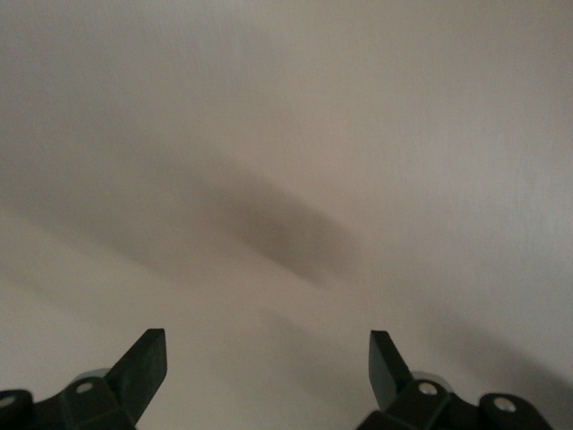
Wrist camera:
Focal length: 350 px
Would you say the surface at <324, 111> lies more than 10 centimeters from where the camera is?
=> yes
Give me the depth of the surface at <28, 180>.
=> 21.1 centimeters
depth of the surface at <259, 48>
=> 17.6 centimeters
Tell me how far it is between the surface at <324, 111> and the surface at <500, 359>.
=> 18.4 centimeters
